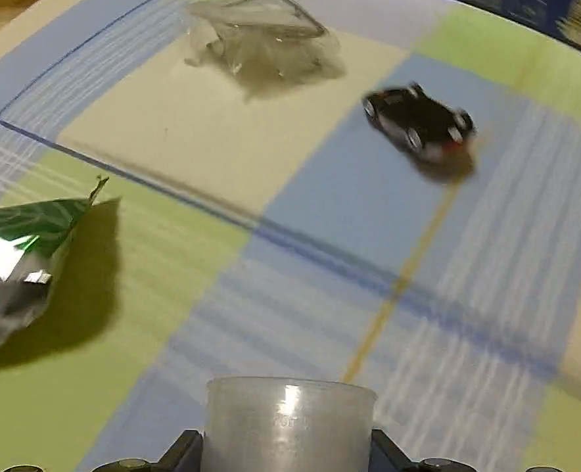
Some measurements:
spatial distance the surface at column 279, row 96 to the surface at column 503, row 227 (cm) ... 14
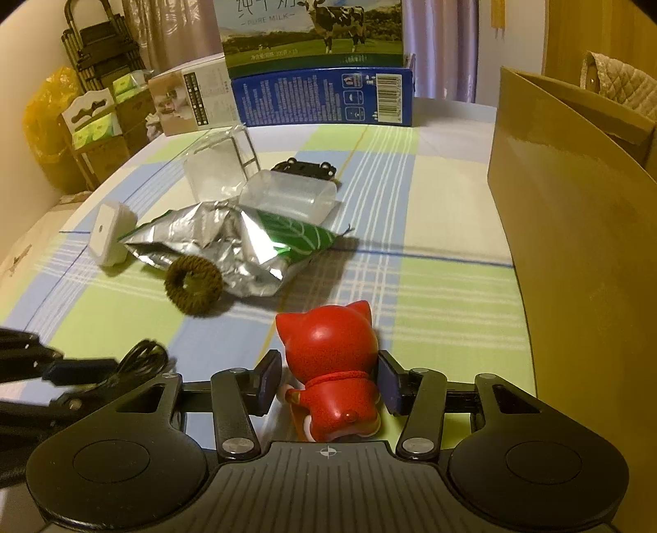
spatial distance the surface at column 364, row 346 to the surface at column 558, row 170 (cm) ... 14
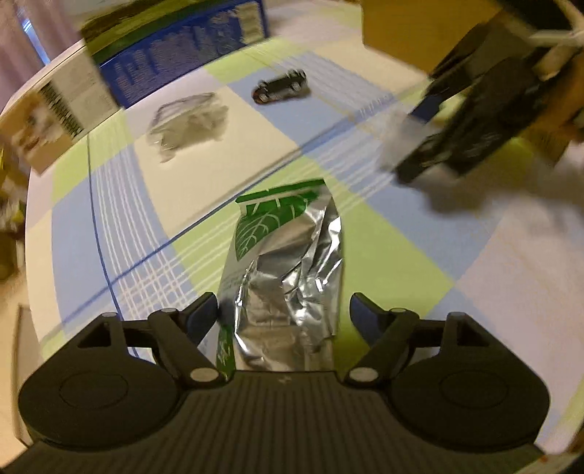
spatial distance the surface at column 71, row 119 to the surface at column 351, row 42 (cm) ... 46
